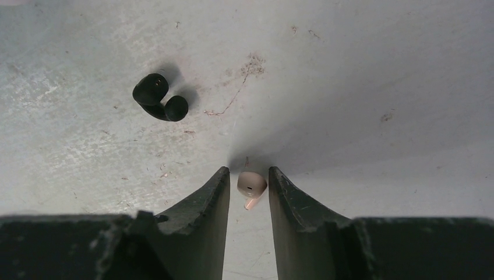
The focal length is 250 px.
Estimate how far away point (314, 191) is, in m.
0.16
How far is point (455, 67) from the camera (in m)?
0.11
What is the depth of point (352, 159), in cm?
14.0
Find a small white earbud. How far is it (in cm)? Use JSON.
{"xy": [251, 185], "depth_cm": 14.9}
